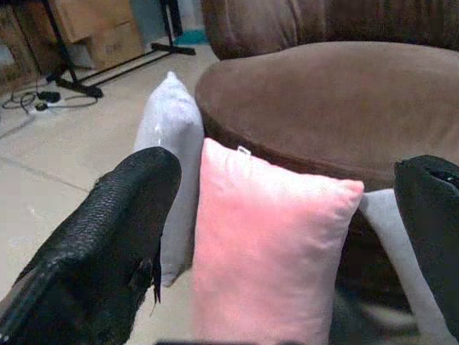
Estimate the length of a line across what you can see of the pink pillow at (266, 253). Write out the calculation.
True span: about 23.5 cm
Edge pixels: (195, 237), (336, 270)
Span in pixels = sqrt((336 - 195)^2 + (270 - 237)^2) = 145 px
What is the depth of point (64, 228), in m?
0.063
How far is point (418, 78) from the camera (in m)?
0.621
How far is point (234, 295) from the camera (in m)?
0.543
